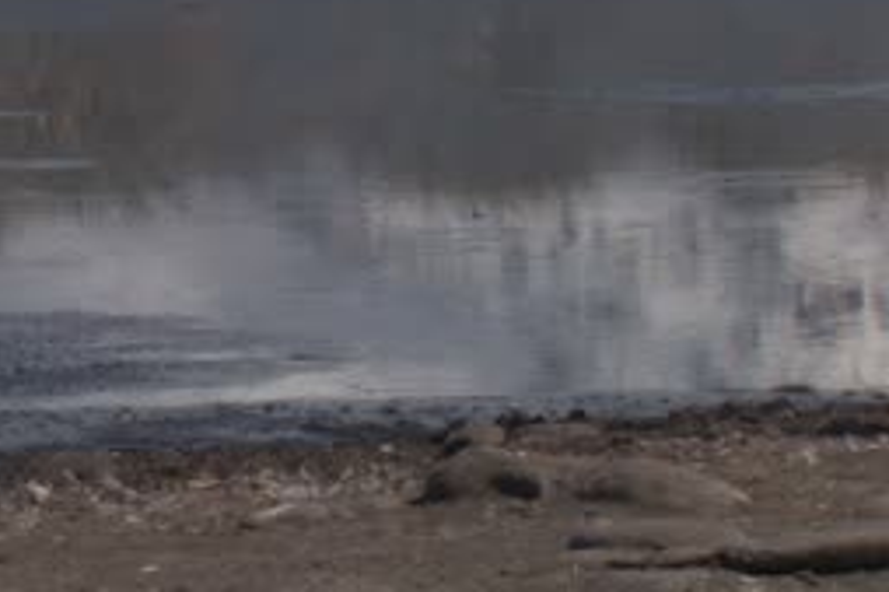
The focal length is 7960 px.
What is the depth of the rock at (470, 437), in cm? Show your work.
Edges: (441, 441), (506, 431)
Actual size ≈ 9.4 cm
Size in the image = √((506 - 441)² + (441 - 431)²) = 66 px
Distance = focal length × actual size / size in the image = 7960 × 9.4 / 66 = 1133.7 cm
